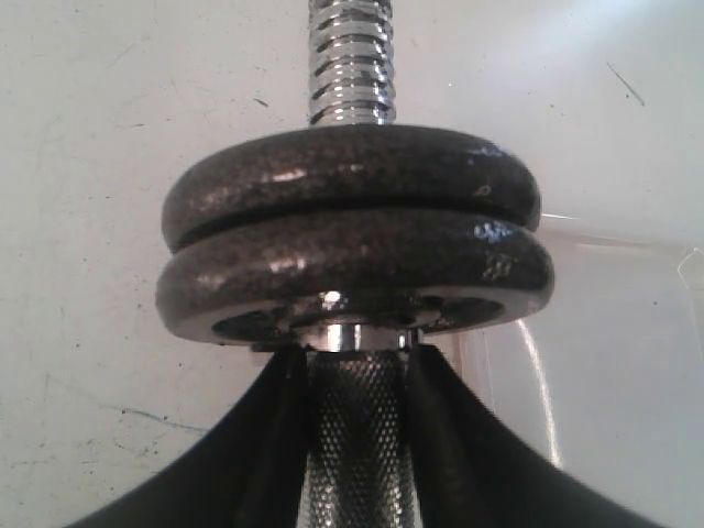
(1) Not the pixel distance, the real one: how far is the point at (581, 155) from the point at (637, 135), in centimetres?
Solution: 5.6
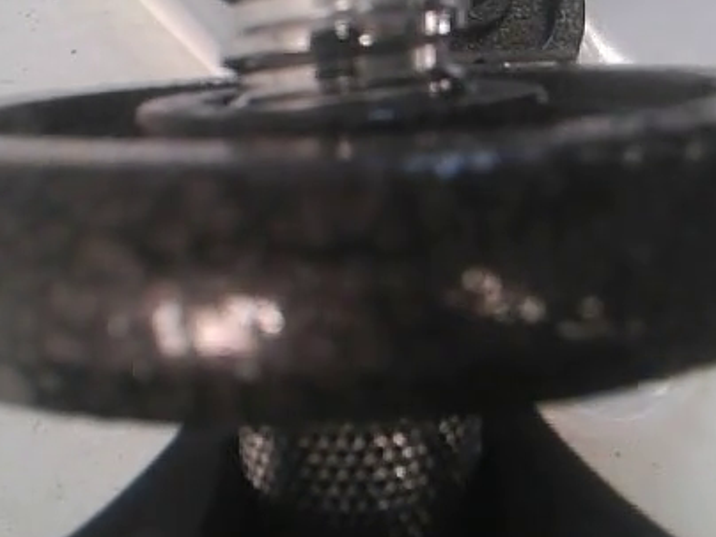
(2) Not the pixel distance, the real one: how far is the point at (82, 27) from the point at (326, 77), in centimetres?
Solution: 14.4
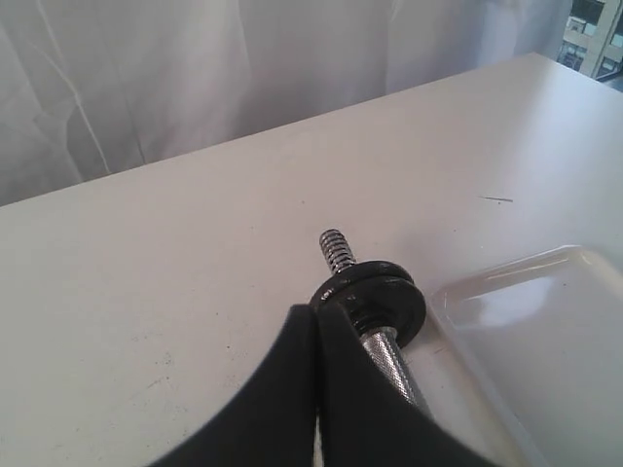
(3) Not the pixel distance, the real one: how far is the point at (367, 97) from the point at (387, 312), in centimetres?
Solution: 48.8
